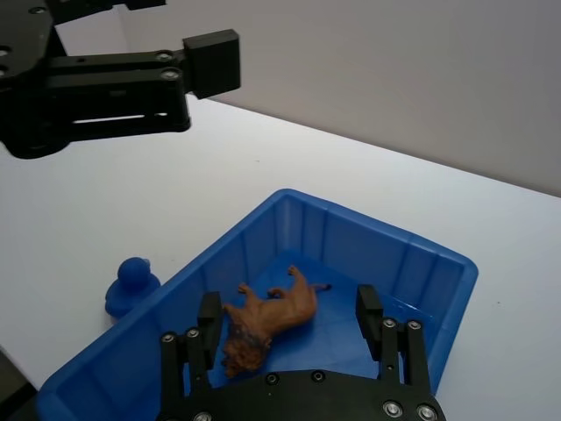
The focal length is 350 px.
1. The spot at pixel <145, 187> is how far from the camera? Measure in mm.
460 mm
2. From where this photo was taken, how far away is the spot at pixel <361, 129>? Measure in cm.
54.3 cm
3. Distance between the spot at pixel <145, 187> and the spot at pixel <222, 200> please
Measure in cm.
11.1 cm
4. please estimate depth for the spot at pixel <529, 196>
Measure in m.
0.422 m
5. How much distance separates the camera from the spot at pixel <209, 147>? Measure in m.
0.536 m
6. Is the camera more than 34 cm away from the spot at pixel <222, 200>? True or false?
true
